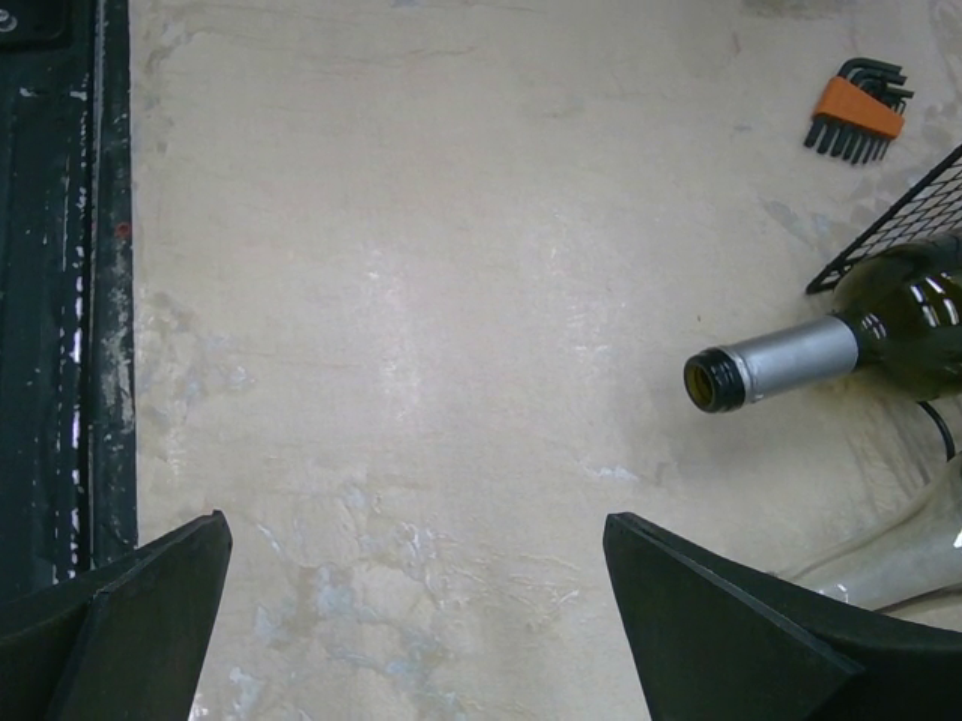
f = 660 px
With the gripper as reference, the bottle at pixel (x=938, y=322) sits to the right.
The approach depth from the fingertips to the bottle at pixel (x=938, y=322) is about 132 mm.
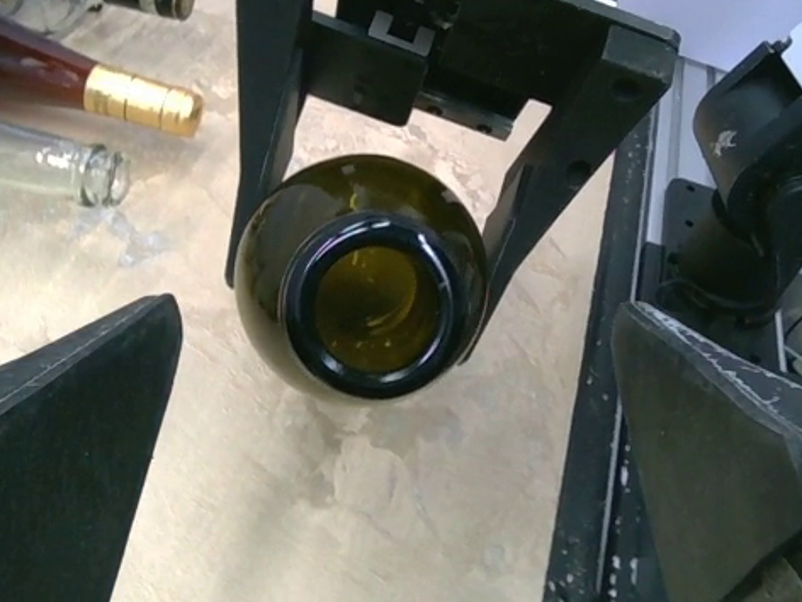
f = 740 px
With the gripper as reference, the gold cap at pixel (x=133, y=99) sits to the left.
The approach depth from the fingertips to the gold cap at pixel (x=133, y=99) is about 248 mm.
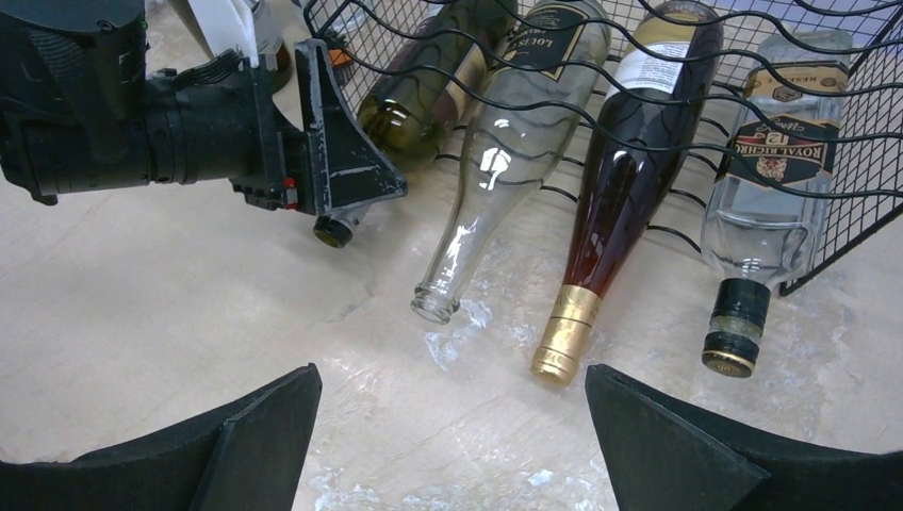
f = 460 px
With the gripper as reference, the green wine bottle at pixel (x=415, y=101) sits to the left.
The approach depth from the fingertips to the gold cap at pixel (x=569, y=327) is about 109 mm.
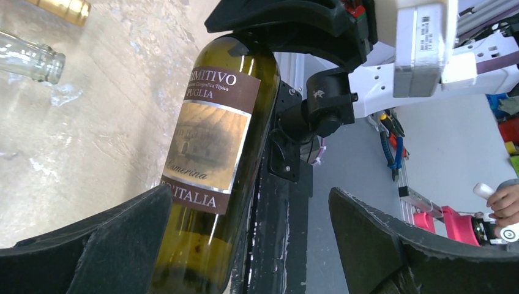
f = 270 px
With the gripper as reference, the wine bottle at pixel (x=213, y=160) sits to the left.
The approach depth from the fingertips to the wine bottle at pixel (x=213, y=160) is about 33 mm.
